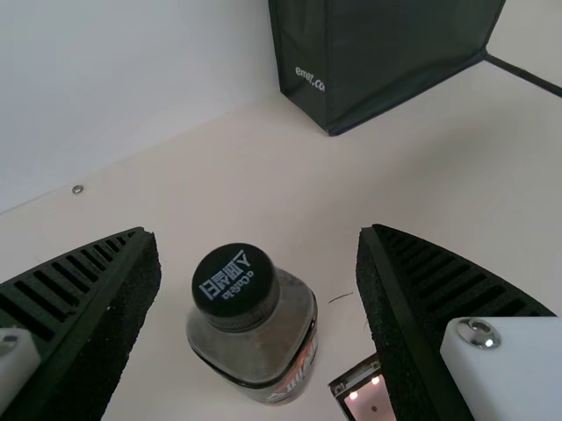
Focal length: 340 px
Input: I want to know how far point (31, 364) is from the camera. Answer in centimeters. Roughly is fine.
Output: 6 centimeters
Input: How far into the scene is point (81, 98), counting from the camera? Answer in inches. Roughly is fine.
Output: 15 inches
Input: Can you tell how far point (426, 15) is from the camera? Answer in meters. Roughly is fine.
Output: 0.39 meters
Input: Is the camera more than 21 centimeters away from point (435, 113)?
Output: Yes
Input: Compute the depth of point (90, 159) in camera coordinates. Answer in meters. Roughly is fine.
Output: 0.44 meters
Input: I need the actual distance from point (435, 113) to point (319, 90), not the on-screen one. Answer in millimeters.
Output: 160 millimeters
